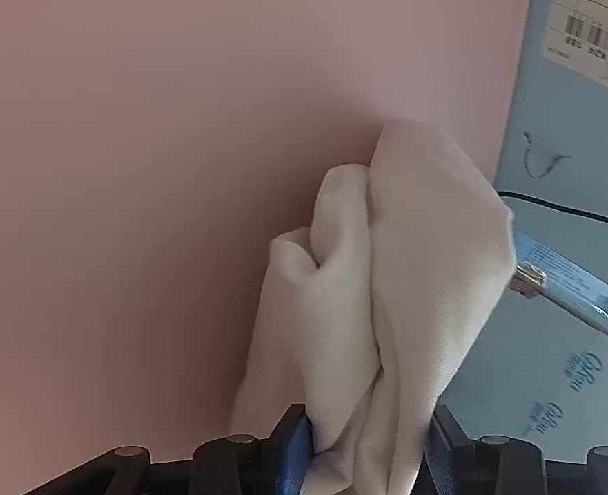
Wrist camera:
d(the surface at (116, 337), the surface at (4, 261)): 5 centimeters
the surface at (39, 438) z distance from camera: 14 centimeters
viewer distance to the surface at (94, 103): 11 centimeters
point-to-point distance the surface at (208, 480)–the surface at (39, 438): 9 centimeters
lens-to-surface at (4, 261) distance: 10 centimeters
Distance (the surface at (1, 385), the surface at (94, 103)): 8 centimeters
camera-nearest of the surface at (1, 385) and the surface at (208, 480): the surface at (208, 480)
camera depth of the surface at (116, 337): 15 centimeters
